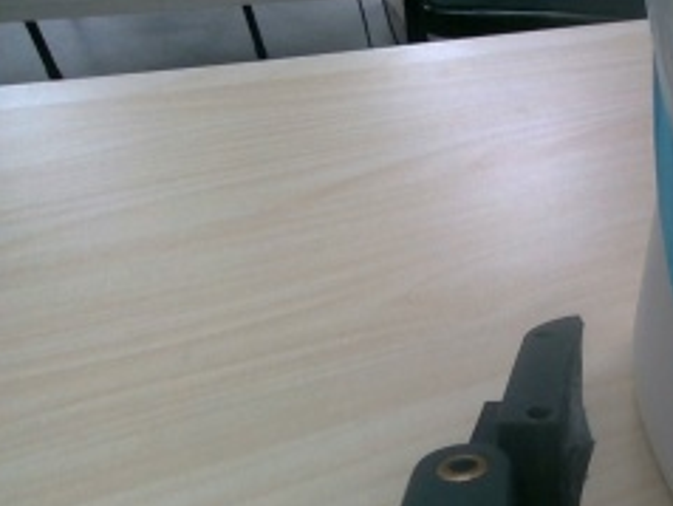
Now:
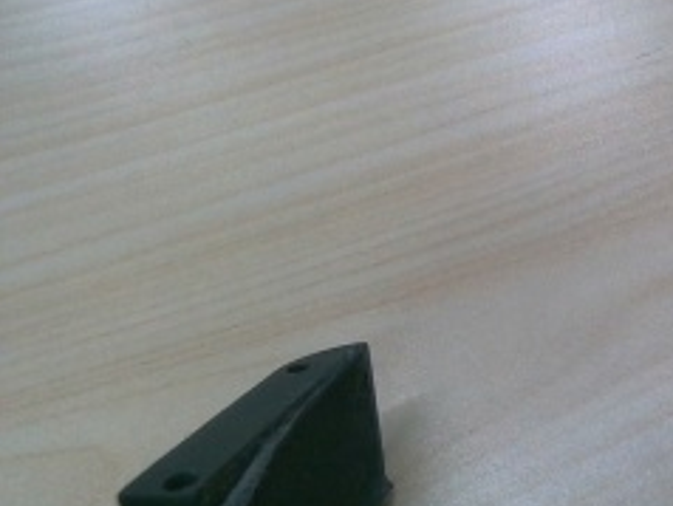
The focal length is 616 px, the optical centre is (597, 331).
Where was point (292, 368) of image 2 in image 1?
on the gripper
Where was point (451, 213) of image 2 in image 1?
out of view
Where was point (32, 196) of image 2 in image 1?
out of view
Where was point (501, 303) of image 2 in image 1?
out of view
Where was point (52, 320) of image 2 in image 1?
out of view
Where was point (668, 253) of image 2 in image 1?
out of view
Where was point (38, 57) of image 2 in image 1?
out of view
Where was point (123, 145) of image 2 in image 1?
out of view
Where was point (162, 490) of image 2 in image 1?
on the gripper
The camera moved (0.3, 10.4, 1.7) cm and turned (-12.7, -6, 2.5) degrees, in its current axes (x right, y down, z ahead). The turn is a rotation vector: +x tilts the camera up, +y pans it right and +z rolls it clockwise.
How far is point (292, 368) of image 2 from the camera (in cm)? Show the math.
Same point in image 1: it moves with the camera, so can't triangulate
Depth by eye ~ 8.1 cm
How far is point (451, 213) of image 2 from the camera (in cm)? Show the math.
Same point in image 1: out of view, so can't triangulate
Depth by eye ~ 13.0 cm
